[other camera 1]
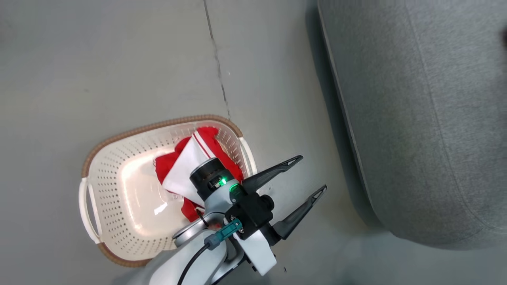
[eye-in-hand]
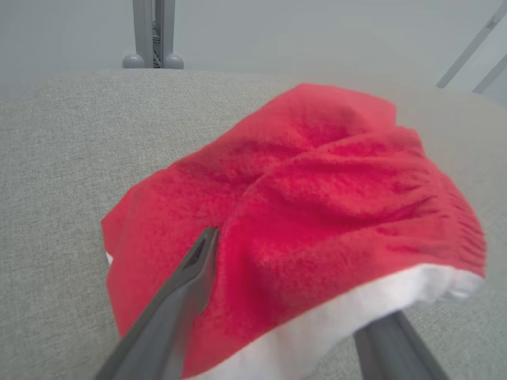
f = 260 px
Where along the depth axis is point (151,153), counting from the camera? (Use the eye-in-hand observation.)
18 cm.
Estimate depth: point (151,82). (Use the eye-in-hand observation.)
24 cm.
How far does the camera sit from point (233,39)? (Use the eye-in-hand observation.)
58 cm.
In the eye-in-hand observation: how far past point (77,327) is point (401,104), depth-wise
21 cm.
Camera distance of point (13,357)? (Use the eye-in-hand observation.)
11 cm.
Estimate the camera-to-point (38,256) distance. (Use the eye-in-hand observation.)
13 cm.
